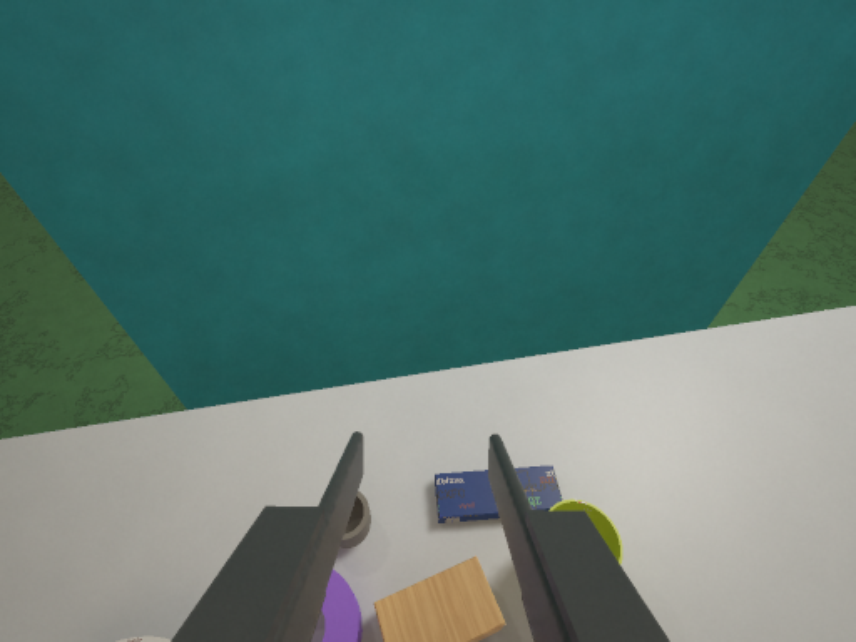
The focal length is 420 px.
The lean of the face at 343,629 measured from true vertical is 90 degrees.
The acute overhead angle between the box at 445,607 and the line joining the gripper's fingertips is 22 degrees.
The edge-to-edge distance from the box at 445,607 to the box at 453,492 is 29 millimetres.
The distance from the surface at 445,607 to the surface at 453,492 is 74 millimetres.
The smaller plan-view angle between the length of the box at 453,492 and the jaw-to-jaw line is 5 degrees.
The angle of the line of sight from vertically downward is 43 degrees.
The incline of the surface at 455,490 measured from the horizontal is 0 degrees.
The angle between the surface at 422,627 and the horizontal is 0 degrees.
